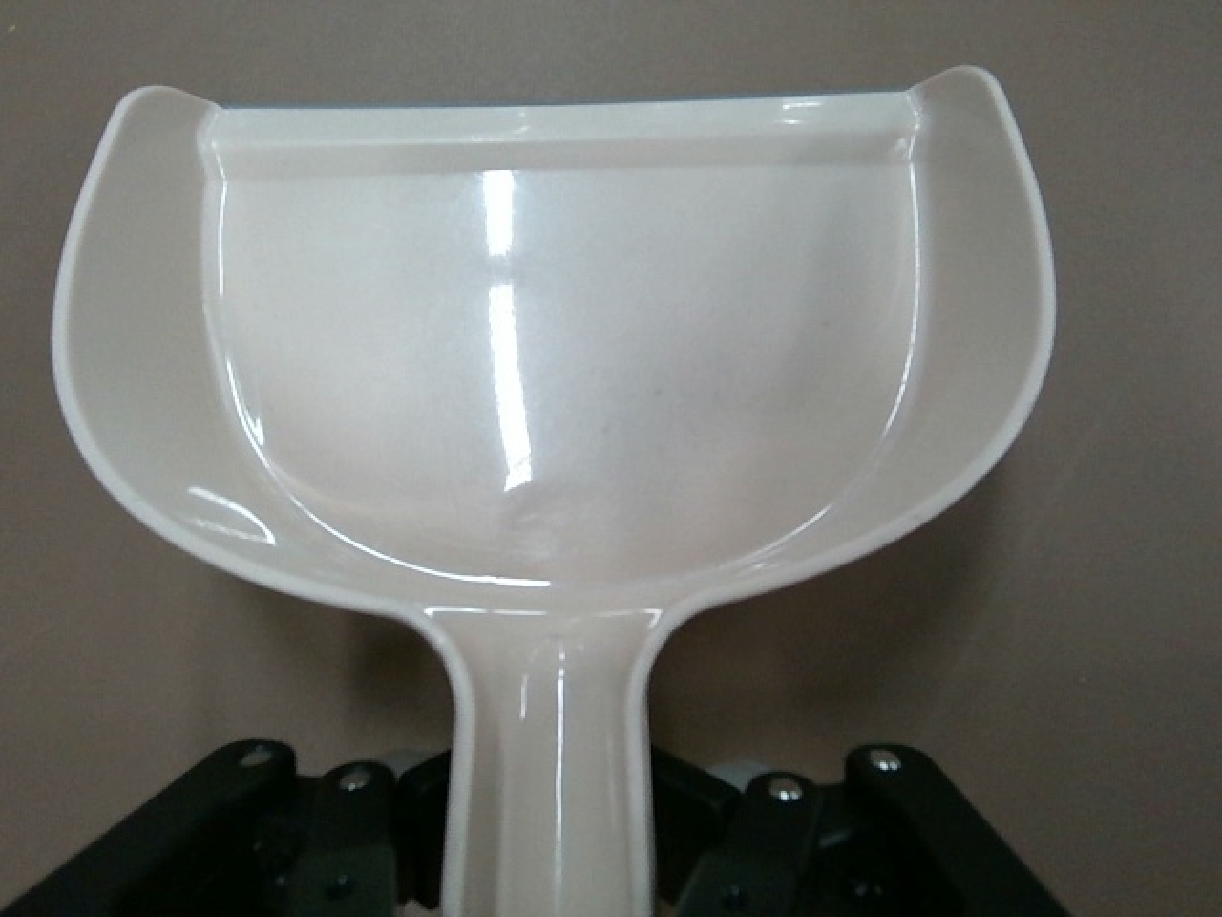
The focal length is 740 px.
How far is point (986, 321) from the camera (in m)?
0.18
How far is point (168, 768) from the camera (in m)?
0.18
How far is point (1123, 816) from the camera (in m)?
0.17
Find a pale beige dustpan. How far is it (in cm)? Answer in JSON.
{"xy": [554, 344], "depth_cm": 19.6}
